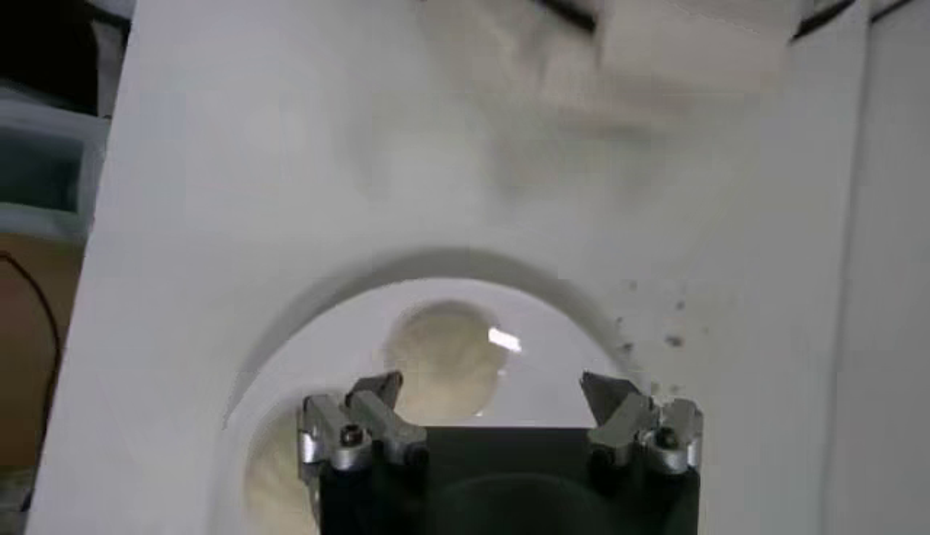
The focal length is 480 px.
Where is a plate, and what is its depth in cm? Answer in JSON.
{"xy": [298, 342], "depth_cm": 32.0}
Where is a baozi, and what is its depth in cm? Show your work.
Position in the image: (445, 356)
Edges: (436, 304), (462, 418)
Size in pixels = sqrt((462 - 436)^2 + (418 - 304)^2) = 117 px
Physical size ≈ 8.6 cm
Distance from the camera = focal length * physical size / size in pixels = 480 * 8.6 / 117 = 35.3 cm
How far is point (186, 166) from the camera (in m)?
0.332
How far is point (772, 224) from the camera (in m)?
0.386
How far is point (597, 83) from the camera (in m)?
0.309
